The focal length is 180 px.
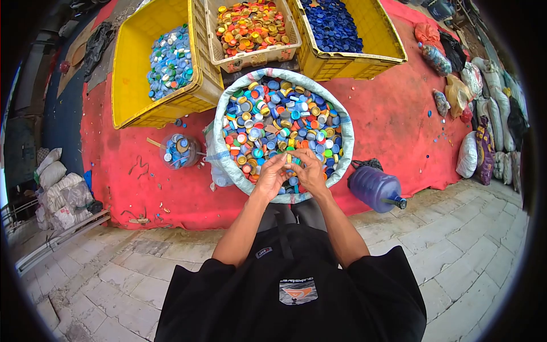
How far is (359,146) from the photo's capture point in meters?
1.201

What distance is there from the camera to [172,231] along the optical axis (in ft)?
4.277

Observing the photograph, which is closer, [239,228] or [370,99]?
[239,228]

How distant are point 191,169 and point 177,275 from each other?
1.106 meters

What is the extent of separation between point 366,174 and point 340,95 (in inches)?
24.01

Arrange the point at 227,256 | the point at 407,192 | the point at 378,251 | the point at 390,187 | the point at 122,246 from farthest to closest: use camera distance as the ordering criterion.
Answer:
the point at 407,192, the point at 122,246, the point at 390,187, the point at 378,251, the point at 227,256

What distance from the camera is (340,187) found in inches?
49.47

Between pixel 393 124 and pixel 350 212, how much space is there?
833mm

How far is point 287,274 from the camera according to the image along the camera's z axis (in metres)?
0.309

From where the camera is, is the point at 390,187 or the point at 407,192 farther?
the point at 407,192

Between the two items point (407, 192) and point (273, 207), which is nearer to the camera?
point (273, 207)

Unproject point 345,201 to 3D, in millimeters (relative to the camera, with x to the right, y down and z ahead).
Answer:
(596, 222, 1231)

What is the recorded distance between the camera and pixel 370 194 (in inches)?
37.35

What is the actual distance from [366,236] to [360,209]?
0.338m

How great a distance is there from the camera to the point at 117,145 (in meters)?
1.186

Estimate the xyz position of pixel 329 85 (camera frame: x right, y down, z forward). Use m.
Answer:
(0.458, -0.639, 1.128)

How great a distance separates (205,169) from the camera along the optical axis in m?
1.318

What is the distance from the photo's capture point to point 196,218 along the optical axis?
4.477ft

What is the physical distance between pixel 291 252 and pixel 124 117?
0.794 metres

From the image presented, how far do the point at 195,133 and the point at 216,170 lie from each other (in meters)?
0.491

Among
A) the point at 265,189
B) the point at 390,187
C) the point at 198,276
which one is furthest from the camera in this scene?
the point at 390,187

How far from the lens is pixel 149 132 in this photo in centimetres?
123.2

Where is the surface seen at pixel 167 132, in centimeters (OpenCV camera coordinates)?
(-80.4, -31.4, 121.6)
